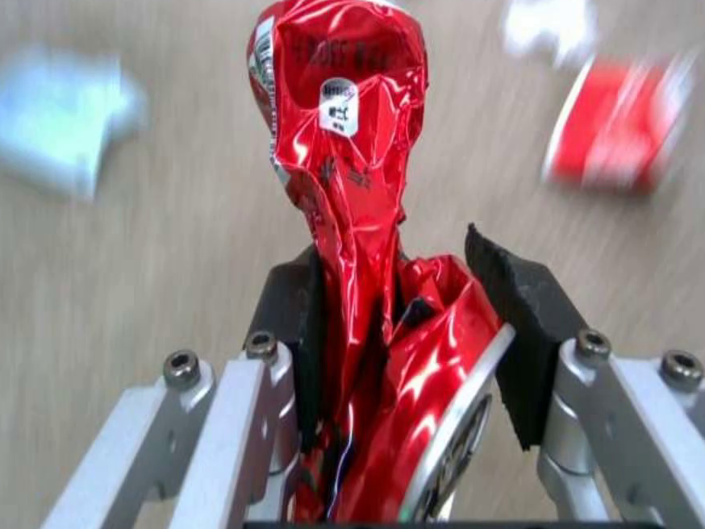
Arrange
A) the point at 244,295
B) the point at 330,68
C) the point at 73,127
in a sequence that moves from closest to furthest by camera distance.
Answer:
the point at 330,68
the point at 244,295
the point at 73,127

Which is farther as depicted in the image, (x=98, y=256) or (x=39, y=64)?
(x=39, y=64)

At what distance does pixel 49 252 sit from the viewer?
0.864 ft

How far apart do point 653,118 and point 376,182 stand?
30.9cm

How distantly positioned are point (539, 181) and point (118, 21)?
15.15 inches

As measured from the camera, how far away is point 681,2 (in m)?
0.47

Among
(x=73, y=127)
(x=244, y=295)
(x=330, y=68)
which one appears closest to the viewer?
(x=330, y=68)

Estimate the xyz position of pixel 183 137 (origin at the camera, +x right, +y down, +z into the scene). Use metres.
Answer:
(-0.124, -0.071, 0.295)

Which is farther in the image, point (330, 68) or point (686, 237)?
point (686, 237)

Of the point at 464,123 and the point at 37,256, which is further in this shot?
the point at 464,123

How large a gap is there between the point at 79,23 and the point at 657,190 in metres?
0.51

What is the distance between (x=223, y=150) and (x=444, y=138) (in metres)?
0.17

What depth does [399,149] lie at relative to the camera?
106 mm

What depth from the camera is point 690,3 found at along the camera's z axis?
1.547 feet

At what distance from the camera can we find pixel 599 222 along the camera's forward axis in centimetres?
28.2

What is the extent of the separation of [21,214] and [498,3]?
45.9 cm

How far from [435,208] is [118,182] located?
0.22 m

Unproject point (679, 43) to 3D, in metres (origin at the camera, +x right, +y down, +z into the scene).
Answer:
(0.365, -0.184, 0.422)

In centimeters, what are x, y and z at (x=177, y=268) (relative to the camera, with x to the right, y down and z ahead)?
(-10.5, 0.2, 24.1)

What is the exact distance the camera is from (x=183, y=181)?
0.27 metres

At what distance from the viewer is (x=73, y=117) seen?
29.4cm

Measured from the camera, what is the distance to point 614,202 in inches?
11.53

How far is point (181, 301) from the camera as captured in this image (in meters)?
0.24
